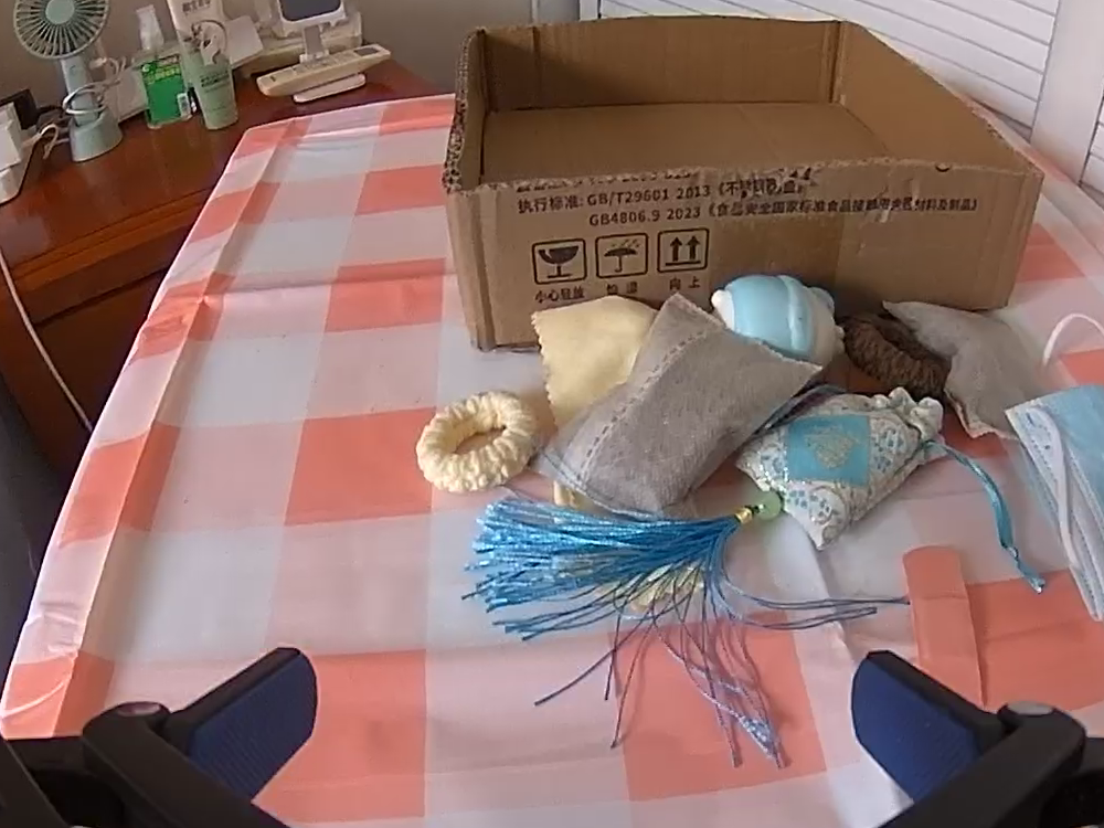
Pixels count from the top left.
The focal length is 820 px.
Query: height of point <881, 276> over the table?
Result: It's 24 mm up.
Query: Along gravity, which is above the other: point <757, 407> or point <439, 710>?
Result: Point <757, 407> is higher.
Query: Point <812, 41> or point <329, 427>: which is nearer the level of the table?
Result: It's point <329, 427>.
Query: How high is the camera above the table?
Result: The camera is at 215 mm.
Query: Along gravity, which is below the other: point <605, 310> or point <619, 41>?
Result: Point <605, 310> is lower.
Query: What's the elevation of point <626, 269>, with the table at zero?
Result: Its height is 37 mm.
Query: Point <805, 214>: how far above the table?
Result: It's 56 mm up.
